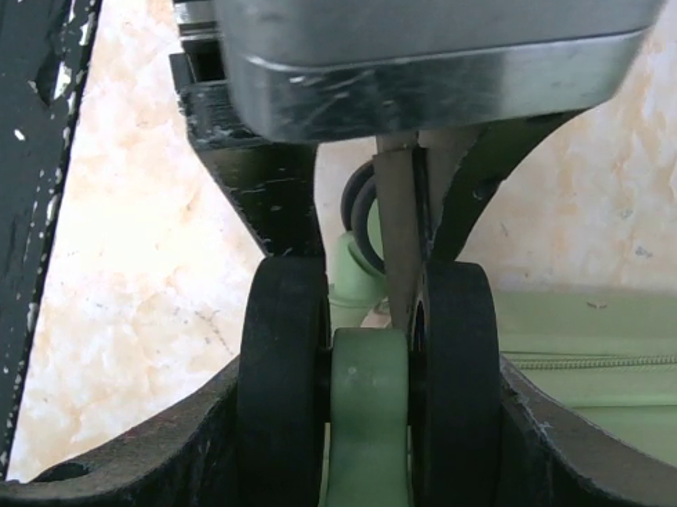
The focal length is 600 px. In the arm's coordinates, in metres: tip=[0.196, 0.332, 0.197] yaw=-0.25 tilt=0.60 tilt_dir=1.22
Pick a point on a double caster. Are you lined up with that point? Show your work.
Double caster: at (453, 383)
Where the gripper would land if lowered vertically: (374, 358)
Offset right in the image ~ 0.011 m
Offset up in the image ~ 0.015 m (measured in the arm's xy plane; from this camera angle, the point appears below the landing spot)
Image right, in the arm's axes = (cos(yaw), sin(yaw)) = (cos(-0.25), sin(-0.25)) = (0.969, -0.247)
Image up, in the arm's axes = (-sin(yaw), cos(yaw)) = (0.247, 0.969)
Move = offset right * image right + offset up * image up = 0.011 * (0.969, -0.247) + 0.015 * (0.247, 0.969) = (0.014, 0.012) m
Goal = tip + move = (0.196, 0.332) + (0.014, 0.012) = (0.210, 0.344) m
Distance to move = sqrt(0.014**2 + 0.012**2) = 0.018 m
Lined up (within 0.02 m)? 0.018 < 0.02, so yes
